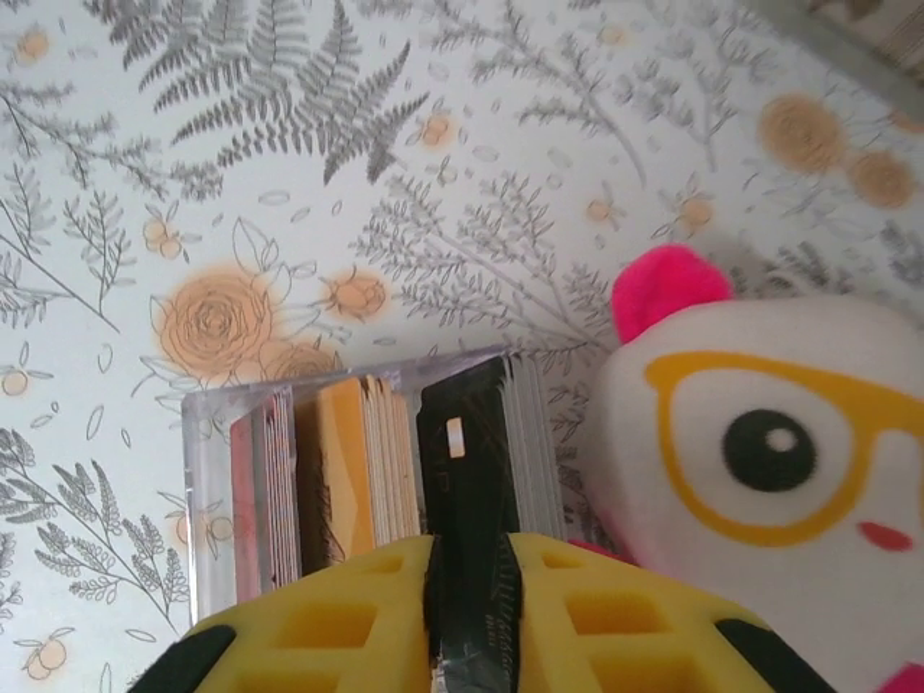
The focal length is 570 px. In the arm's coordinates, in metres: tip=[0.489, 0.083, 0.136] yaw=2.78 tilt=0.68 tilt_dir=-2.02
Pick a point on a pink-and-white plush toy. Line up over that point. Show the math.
Pink-and-white plush toy: pixel (752, 451)
Going straight down, the gripper lands at: (456, 531)
Gap right in the picture ≈ 0.074 m
Gap up in the picture ≈ 0.019 m
Picture right, in the arm's axes = (cos(yaw), sin(yaw)) = (cos(2.78), sin(2.78)) = (-0.935, 0.354)
Picture up, in the arm's axes = (-sin(yaw), cos(yaw)) = (-0.354, -0.935)
Move = gap right · picture right + gap up · picture up = 0.074 · (-0.935, 0.354) + 0.019 · (-0.354, -0.935) = (-0.076, 0.008) m
New position = tip + move = (0.489, 0.083) + (-0.076, 0.008) = (0.413, 0.091) m
Length of the move = √((-0.076)² + 0.008²) = 0.076 m
Lined up before the move (within 0.02 m)? 0.076 ≥ 0.02, so no
